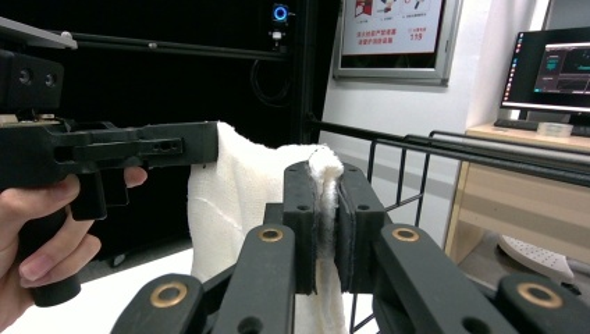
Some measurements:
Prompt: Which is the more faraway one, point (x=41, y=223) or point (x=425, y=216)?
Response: point (x=425, y=216)

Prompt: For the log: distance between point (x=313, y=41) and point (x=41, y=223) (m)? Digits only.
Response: 1.45

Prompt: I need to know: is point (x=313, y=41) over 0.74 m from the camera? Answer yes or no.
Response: Yes.

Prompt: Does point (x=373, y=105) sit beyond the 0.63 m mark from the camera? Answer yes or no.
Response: Yes.

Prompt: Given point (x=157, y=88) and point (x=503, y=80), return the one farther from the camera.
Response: point (x=503, y=80)

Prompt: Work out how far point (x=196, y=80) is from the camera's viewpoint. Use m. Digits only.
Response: 1.32

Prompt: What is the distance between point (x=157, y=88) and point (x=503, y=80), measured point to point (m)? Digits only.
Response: 1.58

